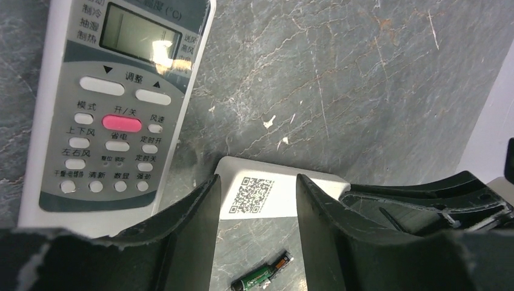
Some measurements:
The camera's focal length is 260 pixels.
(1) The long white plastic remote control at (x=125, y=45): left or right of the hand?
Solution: Left
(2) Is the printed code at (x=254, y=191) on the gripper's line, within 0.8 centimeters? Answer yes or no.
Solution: No
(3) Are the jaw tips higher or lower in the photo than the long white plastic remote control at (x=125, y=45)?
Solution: Lower
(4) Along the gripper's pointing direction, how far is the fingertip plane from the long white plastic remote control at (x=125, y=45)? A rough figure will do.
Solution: Around 1 centimeter
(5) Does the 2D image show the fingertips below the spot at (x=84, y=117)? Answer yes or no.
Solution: Yes
